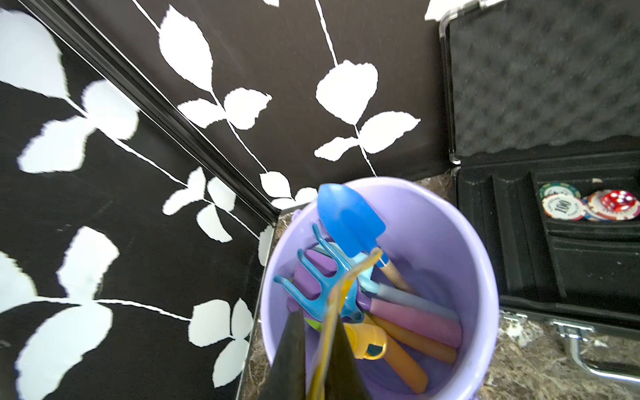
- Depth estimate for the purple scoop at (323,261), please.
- 28.0 cm
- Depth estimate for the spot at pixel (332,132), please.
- 42.2 cm
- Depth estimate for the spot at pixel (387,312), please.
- 26.0 cm
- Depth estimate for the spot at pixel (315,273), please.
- 26.6 cm
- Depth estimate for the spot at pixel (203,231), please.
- 44.0 cm
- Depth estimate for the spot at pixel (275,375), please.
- 6.2 cm
